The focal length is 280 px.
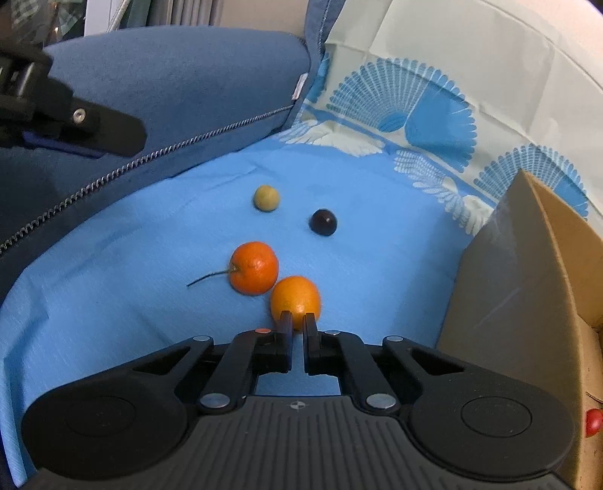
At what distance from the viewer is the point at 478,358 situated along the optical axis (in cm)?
13.5

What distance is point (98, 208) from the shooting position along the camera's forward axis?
21.9 centimetres

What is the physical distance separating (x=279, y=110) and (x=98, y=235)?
350 mm

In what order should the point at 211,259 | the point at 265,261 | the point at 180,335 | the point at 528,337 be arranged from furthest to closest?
1. the point at 211,259
2. the point at 265,261
3. the point at 180,335
4. the point at 528,337

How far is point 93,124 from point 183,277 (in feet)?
0.487

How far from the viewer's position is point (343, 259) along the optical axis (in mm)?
262

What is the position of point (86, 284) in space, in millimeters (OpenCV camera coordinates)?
(-162, 24, 170)

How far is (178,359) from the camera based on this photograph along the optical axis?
0.266 ft

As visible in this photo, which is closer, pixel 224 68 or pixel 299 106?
pixel 224 68

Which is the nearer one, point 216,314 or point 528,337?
point 528,337

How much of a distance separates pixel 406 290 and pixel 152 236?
0.773ft

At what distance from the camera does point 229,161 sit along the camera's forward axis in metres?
0.337

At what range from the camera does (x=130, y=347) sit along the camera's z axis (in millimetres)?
155

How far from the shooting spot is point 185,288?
0.651ft

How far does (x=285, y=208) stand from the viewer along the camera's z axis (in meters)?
0.293

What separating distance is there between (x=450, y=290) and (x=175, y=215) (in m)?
0.287

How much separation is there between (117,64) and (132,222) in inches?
5.95

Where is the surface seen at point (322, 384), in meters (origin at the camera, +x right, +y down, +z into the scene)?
(0.016, 0.087, 0.173)

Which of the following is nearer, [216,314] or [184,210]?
[216,314]

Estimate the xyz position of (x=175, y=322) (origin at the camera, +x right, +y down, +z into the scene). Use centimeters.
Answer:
(-8.5, 4.7, 17.8)

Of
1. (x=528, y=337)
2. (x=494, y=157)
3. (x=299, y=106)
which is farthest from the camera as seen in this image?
(x=299, y=106)

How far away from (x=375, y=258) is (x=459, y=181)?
29.5 centimetres

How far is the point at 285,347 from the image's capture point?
98mm
